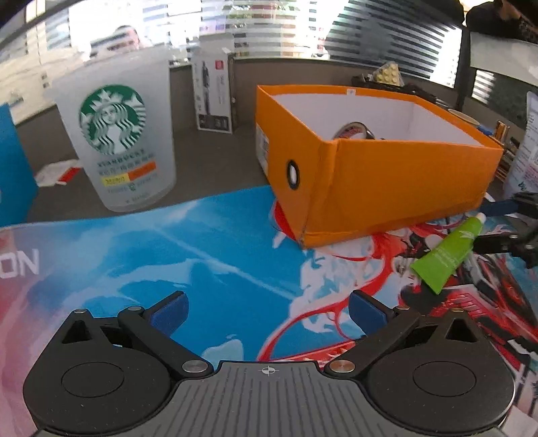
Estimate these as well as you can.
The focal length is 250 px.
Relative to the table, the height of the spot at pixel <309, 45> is 164 millimetres.
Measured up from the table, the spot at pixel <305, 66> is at 117 millimetres.
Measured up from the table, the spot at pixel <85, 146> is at 95 millimetres.
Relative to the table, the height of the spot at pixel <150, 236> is 0 millimetres.
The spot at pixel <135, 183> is 33 millimetres above the table.
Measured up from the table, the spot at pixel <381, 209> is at 43 millimetres.
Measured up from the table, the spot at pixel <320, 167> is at 84 millimetres.
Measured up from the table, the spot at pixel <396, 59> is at 164 millimetres.
